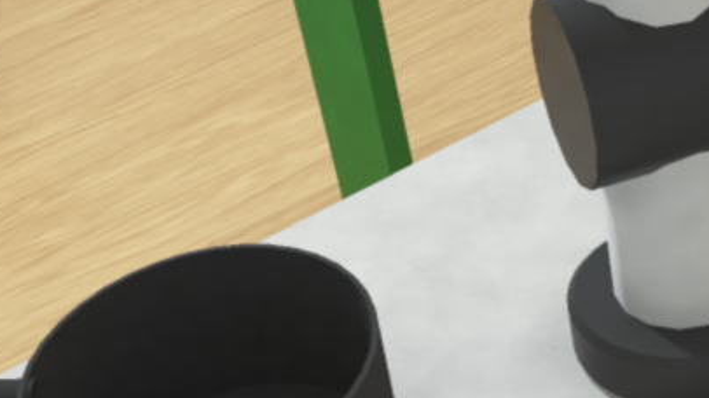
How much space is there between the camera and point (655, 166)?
2.210ft

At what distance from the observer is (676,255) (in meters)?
0.707

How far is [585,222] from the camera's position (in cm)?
87.8

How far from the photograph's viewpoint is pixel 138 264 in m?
2.328

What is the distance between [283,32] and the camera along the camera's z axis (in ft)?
9.401

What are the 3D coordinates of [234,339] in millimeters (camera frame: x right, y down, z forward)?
(-63, 74, 795)

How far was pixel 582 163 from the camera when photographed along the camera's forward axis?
683 mm

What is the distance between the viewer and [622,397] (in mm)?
746

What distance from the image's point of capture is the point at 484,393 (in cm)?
77.6

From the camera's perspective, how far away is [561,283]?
0.836m
